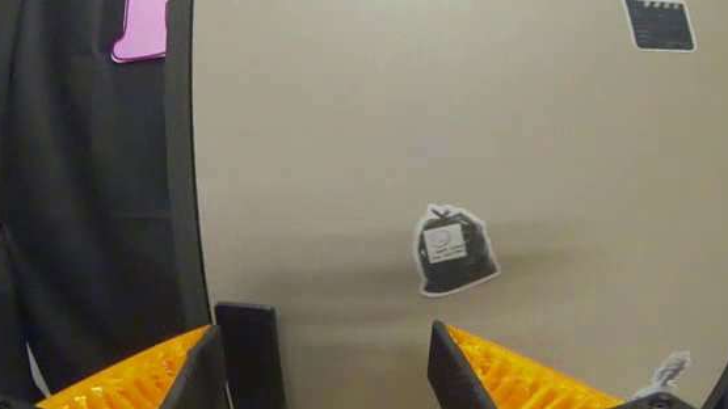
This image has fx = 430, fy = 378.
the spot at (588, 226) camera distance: 19.9 cm
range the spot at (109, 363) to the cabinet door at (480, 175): 91.9 cm
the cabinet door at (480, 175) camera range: 20.1 cm
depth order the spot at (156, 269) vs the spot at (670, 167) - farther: the spot at (156, 269)
